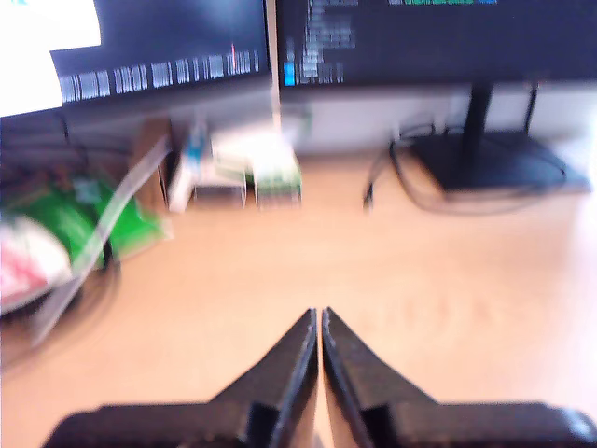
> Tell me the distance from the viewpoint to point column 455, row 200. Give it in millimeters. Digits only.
459
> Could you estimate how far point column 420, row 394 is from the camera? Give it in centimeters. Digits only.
8.2
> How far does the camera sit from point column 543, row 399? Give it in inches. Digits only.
10.1
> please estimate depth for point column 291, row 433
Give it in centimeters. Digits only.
8.4
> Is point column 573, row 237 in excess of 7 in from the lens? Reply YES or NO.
YES
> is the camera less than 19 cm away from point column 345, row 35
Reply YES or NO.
NO
